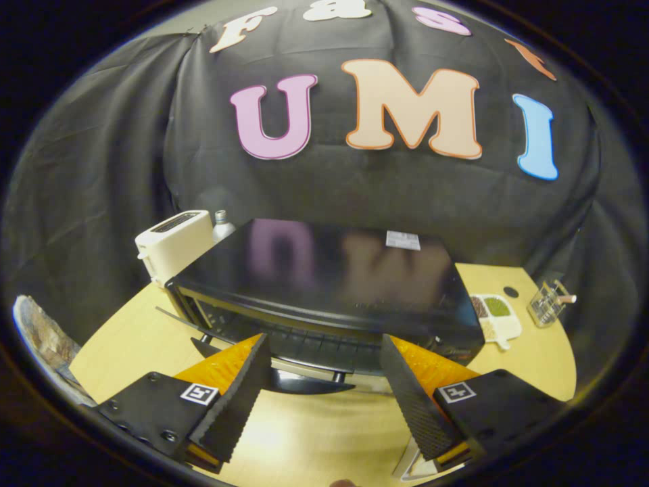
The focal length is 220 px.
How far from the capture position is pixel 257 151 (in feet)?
1.99

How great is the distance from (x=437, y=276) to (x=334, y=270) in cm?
11.0

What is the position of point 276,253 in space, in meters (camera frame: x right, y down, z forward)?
(-0.058, 0.014, 0.262)

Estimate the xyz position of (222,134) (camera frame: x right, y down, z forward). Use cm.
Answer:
(-33.9, -41.7, 59.9)

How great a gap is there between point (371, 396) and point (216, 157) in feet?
2.76

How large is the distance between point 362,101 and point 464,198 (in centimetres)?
39.2

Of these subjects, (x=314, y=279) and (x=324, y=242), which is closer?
(x=314, y=279)

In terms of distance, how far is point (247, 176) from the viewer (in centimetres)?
65.6

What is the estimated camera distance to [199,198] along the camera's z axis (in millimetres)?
748

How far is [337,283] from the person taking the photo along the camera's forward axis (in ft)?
0.69

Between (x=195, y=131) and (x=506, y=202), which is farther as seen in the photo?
(x=195, y=131)

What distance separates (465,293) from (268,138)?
0.65m

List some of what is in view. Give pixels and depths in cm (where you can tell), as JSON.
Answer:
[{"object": "worktop", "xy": [311, 433]}, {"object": "clear container", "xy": [547, 304]}, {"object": "small bottle", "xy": [222, 225], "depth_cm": 44.5}, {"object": "white pop-up toaster", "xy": [173, 243], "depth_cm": 43.7}, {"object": "toaster oven", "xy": [332, 284], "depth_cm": 20.8}, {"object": "handle", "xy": [305, 384]}]

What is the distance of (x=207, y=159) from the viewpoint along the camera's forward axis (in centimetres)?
65.5

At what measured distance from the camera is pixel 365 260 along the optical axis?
243mm

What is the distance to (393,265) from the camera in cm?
23.2

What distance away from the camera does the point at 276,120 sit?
53.7cm

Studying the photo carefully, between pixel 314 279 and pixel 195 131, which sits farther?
pixel 195 131
